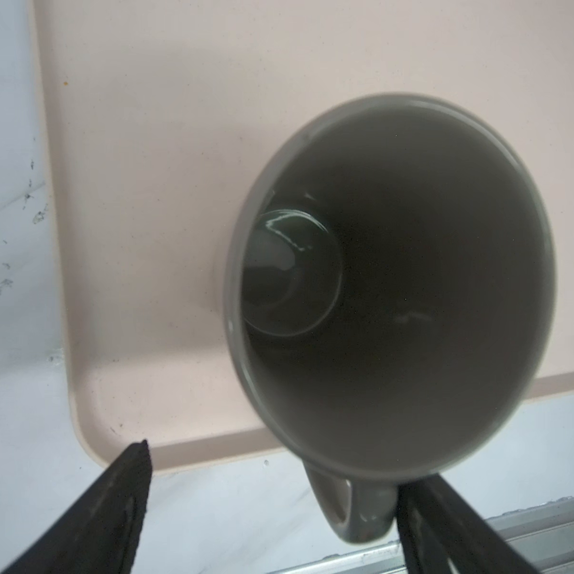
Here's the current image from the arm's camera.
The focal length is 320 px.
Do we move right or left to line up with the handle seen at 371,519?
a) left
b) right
b
